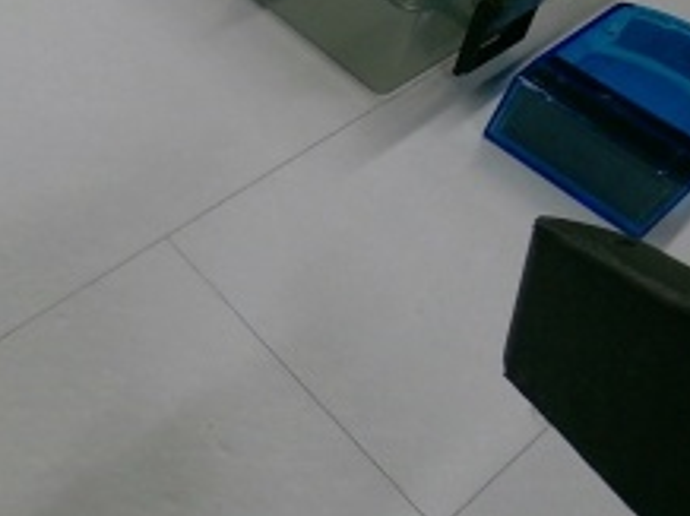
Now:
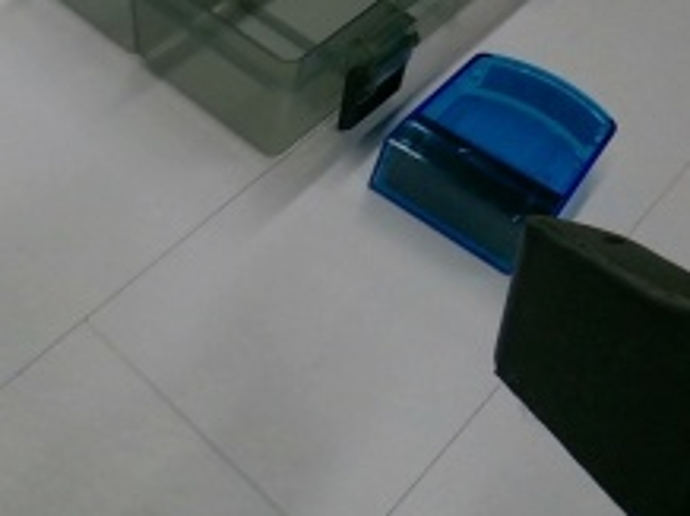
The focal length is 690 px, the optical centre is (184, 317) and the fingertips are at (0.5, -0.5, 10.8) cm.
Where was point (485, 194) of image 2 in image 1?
[628, 144]
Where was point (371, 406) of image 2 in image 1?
[479, 359]
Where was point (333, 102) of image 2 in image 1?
[455, 41]
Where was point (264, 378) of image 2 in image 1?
[360, 316]
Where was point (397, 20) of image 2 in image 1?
out of view
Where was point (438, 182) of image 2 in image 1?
[570, 129]
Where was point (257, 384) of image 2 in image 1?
[352, 322]
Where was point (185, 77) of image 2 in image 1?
[292, 6]
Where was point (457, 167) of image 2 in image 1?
[597, 114]
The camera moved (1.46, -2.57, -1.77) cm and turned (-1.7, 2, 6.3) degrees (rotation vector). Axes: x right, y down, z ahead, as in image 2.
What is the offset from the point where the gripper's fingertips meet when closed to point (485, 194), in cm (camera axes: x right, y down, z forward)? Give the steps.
Same point in image 1: (628, 144)
Lens distortion: small
With the camera's turn undone = (628, 144) rotated by (1.7, -2, -6.3) degrees = (576, 80)
Parallax in y = 80 - 194 = -114 px
Pixels from centre = 80 - 317 = -237 px
Depth = (focal length * move down - pixels from centre * move ahead) / parallax = (690 * (-2.57) - (-237) * (-1.77)) / (-114) = (-1773.3 - 419.49) / (-114) = -2192.79 / (-114) = 19.2 cm
Right of the camera = (x - centre x) * depth / focal length = (485 - 184) * 19.2 / 690 = 8.4 cm
Down from the camera = (y - centre y) * depth / focal length = (194 - 317) * 19.2 / 690 = -3.4 cm
Offset = (right, down, depth) - fingertips = (8.4, -3.4, 19.2) - (0.5, -0.5, 10.8) = (7.9, -2.9, 8.4) cm
Between the fingers? no
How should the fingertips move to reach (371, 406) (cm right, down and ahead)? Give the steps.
Same point in image 1: (479, 359)
Lens distortion: small
With the camera's turn undone = (479, 359) rotated by (1.7, -2, -6.3) degrees = (452, 307)
Parallax in y = 307 - 406 = -99 px
Pixels from centre = 307 - 317 = -10 px
Depth = (focal length * move down - pixels from centre * move ahead) / parallax = (690 * (-2.57) - (-10) * (-1.77)) / (-99) = (-1773.3 - 17.7) / (-99) = -1791 / (-99) = 18.1 cm
Right of the camera = (x - centre x) * depth / focal length = (371 - 184) * 18.1 / 690 = 4.9 cm
Down from the camera = (y - centre y) * depth / focal length = (406 - 317) * 18.1 / 690 = 2.3 cm
Offset = (right, down, depth) - fingertips = (4.9, 2.3, 18.1) - (0.5, -0.5, 10.8) = (4.4, 2.8, 7.3) cm
Between the fingers? no
